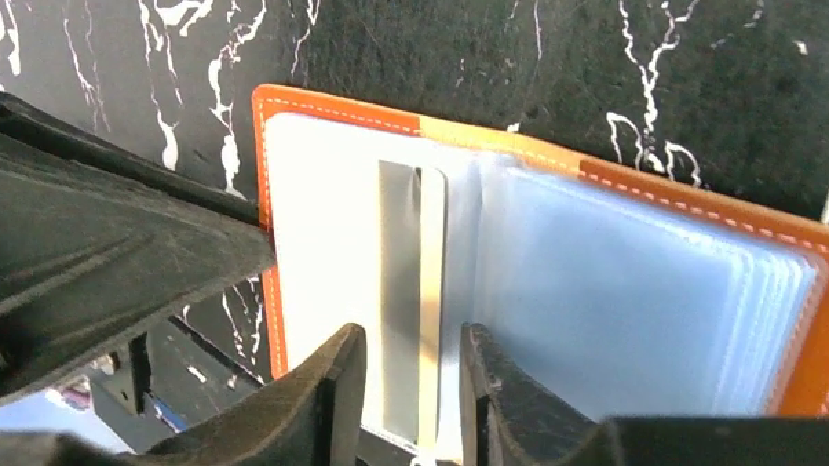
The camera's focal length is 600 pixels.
How far must the arm move sideways so the gripper is aligned with the card holder at [676, 301]? A rough figure will do.
Right 5 cm
Checking: how far is the card holder at [676, 301] from my camera right now? A rough figure will do.
Approximately 12 cm
